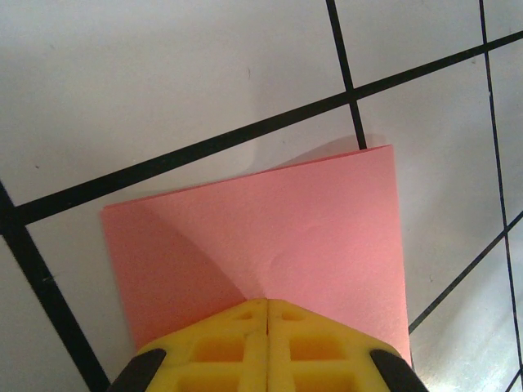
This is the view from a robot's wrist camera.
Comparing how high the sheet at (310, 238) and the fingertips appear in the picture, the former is higher.
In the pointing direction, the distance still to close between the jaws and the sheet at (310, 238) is 15 millimeters.
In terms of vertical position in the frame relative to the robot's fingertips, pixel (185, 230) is further up.
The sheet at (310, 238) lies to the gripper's right.
